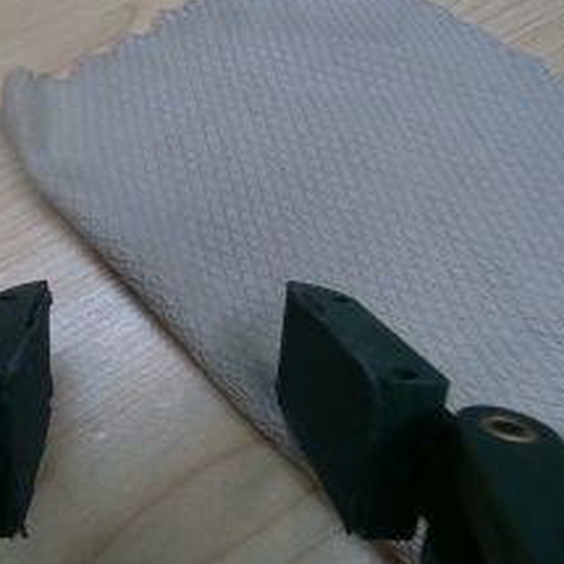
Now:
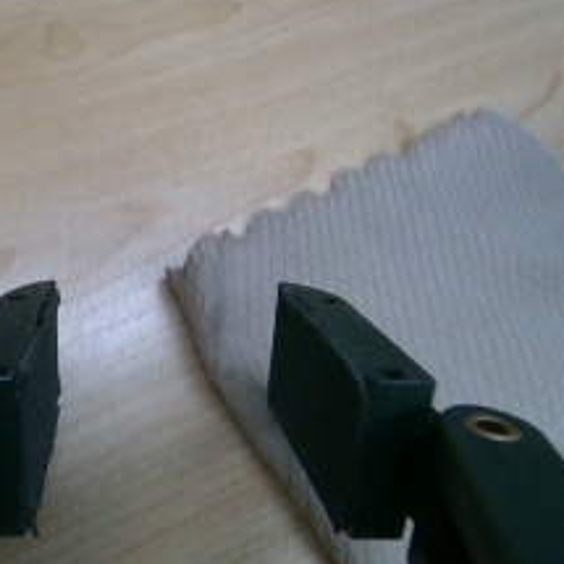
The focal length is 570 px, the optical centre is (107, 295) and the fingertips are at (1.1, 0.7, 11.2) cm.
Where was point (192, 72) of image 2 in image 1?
out of view
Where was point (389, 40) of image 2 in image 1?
out of view
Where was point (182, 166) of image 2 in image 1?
[12, 38]
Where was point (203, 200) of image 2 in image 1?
[33, 61]
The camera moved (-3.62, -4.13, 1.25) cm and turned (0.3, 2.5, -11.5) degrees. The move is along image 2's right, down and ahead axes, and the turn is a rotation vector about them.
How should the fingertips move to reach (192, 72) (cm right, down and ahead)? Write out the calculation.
In image 1: out of view, so can't triangulate
Depth by eye: about 15.4 cm
Right of the camera = (x - centre x) * depth / focal length = (192 - 107) * 15.4 / 570 = 2.3 cm
Down from the camera = (y - centre y) * depth / focal length = (72 - 295) * 15.4 / 570 = -6.0 cm
From the fingertips = (right, down, depth) - fingertips = (2.3, -6.0, 15.4) - (1.1, 0.7, 11.2) = (1.2, -6.7, 4.2) cm
Would closing now pinch that exact spot? no
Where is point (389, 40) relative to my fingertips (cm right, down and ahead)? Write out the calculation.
In image 1: out of view, so can't triangulate
Depth by eye: about 17.2 cm
Right of the camera = (x - centre x) * depth / focal length = (389 - 107) * 17.2 / 570 = 8.5 cm
Down from the camera = (y - centre y) * depth / focal length = (40 - 295) * 17.2 / 570 = -7.7 cm
From the fingertips = (right, down, depth) - fingertips = (8.5, -7.7, 17.2) - (1.1, 0.7, 11.2) = (7.4, -8.4, 6.0) cm
Would closing now pinch that exact spot? no
